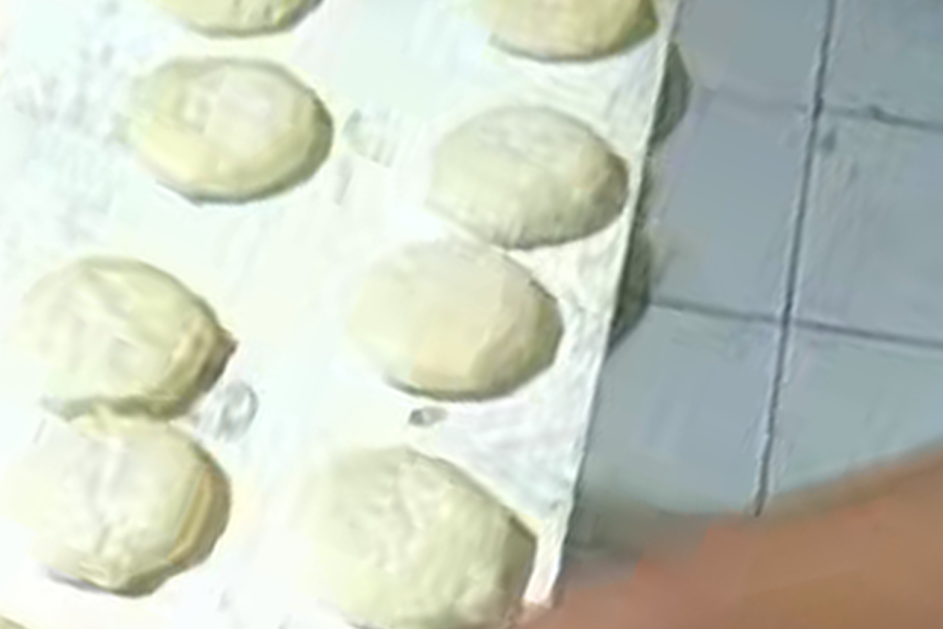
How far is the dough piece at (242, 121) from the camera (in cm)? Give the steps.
Endpoints: (126, 130), (333, 130)
True size: about 8.1 cm
Size in the image = 333 - 126 = 207 px
Focal length: about 2030 px
Distance from the camera = focal length * true size / size in the image = 2030 * 8.1 / 207 = 79.4 cm
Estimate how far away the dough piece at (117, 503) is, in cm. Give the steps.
Endpoints: (4, 500), (229, 500)
True size: about 7.8 cm
Size in the image = 229 - 4 = 225 px
Distance from the camera = focal length * true size / size in the image = 2030 * 7.8 / 225 = 70.4 cm
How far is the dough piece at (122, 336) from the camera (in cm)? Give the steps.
Endpoints: (13, 343), (231, 343)
True size: about 7.8 cm
Size in the image = 231 - 13 = 218 px
Distance from the camera = focal length * true size / size in the image = 2030 * 7.8 / 218 = 72.6 cm
